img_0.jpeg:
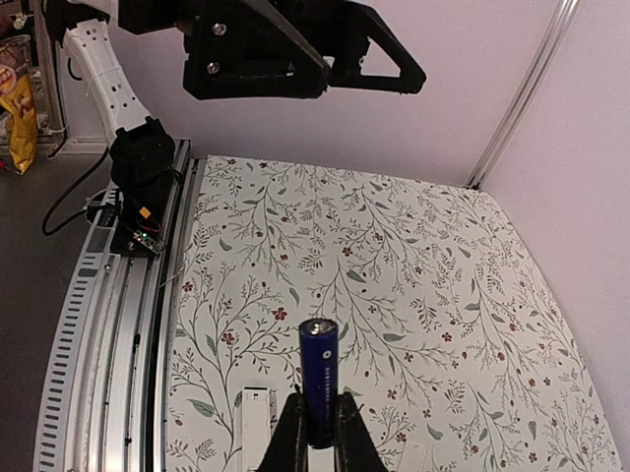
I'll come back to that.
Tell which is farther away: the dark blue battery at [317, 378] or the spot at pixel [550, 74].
The spot at pixel [550, 74]
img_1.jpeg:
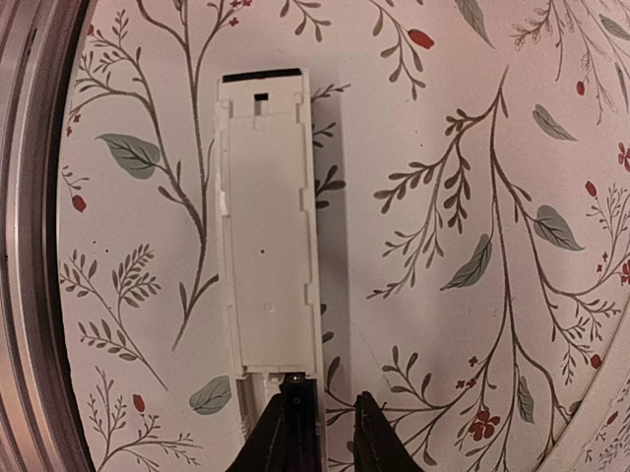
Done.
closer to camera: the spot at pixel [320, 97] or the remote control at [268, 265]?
The remote control at [268, 265]
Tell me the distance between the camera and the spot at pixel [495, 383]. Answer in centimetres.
11.5 cm
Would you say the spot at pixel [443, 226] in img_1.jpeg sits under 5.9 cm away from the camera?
Nope
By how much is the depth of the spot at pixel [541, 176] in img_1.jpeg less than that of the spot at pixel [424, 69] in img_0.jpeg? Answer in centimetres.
49.8 cm
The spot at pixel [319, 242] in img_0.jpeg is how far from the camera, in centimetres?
53.7 cm
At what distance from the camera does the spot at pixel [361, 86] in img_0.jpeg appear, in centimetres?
21.4 cm
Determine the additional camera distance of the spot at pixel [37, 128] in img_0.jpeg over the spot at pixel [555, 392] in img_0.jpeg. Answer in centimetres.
9.9 cm
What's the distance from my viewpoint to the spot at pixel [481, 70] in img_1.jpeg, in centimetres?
11.6 cm
